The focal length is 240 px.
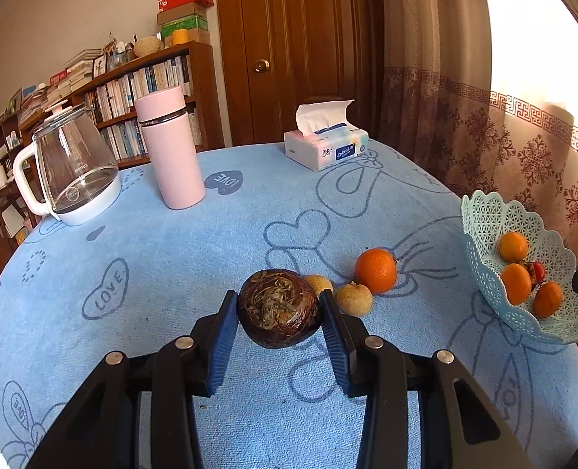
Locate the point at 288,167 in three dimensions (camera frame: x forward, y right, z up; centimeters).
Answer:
(38.8, 0.0, 10.9)

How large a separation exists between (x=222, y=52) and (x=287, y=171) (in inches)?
41.12

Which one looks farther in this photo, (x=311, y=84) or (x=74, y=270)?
(x=311, y=84)

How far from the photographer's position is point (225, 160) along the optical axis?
0.422 m

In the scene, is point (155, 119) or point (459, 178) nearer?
point (155, 119)

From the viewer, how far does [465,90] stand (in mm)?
569

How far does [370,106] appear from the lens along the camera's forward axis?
1.102 meters

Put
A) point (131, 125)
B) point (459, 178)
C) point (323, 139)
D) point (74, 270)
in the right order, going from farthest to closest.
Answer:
point (131, 125)
point (459, 178)
point (323, 139)
point (74, 270)

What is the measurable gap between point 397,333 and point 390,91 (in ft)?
3.321

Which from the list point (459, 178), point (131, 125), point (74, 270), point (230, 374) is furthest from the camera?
point (131, 125)

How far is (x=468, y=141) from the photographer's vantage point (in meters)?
0.667

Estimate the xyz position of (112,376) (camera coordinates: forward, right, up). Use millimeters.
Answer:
(51, -55, -45)

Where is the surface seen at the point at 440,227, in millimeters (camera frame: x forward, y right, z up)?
(261, 189, 8)

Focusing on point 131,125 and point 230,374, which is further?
point 131,125

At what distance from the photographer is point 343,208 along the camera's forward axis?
294mm

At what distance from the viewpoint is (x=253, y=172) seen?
0.378 metres

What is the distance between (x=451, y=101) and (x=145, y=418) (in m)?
1.075

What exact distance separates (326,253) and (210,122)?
1.048 m

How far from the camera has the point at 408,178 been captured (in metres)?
0.354

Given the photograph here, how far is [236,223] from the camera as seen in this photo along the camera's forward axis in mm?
278

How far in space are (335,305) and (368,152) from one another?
0.398 m

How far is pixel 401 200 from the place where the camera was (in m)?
0.304

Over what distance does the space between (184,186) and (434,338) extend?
1.073 ft
